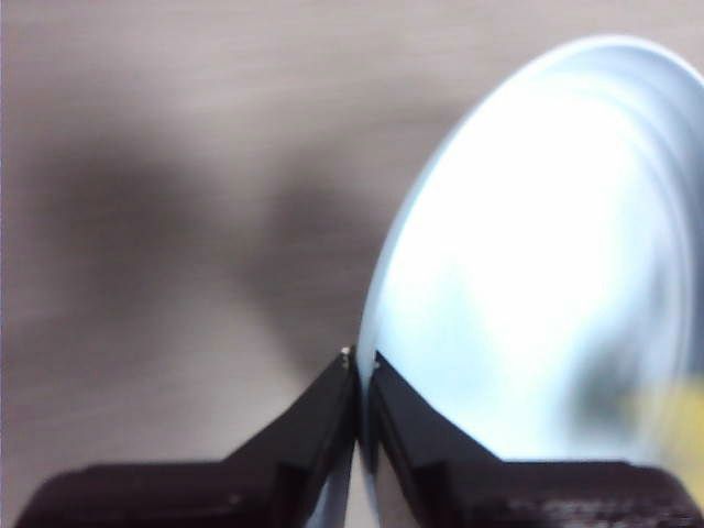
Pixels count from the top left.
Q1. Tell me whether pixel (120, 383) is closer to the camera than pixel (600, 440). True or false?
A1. False.

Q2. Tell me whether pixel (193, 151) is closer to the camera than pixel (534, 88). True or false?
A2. False.

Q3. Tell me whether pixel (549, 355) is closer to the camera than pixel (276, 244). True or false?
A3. True.

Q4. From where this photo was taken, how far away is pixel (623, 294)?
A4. The depth is 192mm.

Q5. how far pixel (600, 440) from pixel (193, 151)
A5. 226mm

